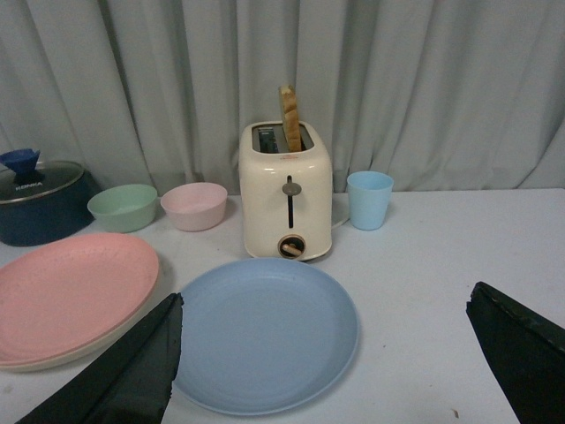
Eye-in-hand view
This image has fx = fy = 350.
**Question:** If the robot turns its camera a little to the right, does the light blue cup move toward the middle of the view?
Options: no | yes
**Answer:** yes

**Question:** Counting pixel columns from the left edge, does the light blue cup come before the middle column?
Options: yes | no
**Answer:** no

